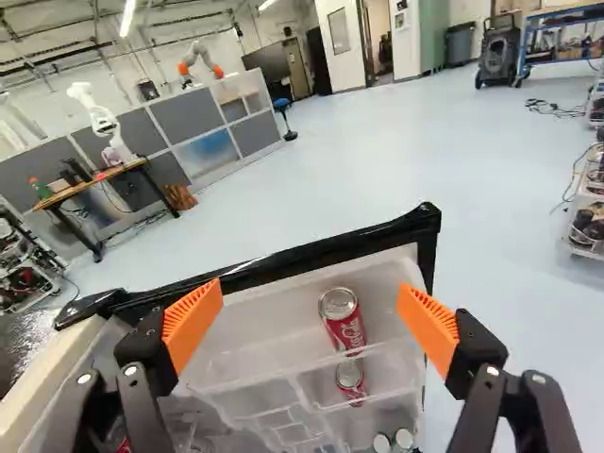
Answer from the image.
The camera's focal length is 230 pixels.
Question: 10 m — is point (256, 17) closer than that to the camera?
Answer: Yes

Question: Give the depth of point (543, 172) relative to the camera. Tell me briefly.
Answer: 1.5 m, roughly.

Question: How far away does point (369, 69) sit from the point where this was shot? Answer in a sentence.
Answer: It's roughly 6.3 m from the lens.

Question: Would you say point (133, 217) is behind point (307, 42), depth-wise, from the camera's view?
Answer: No

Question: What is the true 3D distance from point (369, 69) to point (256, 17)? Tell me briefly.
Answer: Around 3.8 m, point to point.

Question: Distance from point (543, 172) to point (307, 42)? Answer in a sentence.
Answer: I get 8.2 m.

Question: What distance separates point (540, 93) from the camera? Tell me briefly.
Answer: 2.7 m or so.

